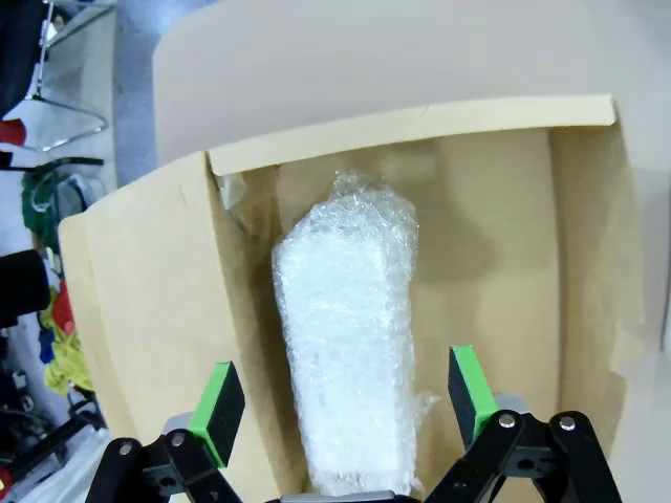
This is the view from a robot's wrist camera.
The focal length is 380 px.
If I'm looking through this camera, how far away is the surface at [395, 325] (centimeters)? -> 16.9
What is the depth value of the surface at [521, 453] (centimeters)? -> 8.6
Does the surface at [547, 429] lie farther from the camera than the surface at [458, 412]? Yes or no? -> No.
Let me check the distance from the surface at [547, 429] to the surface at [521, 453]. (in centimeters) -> 1.1
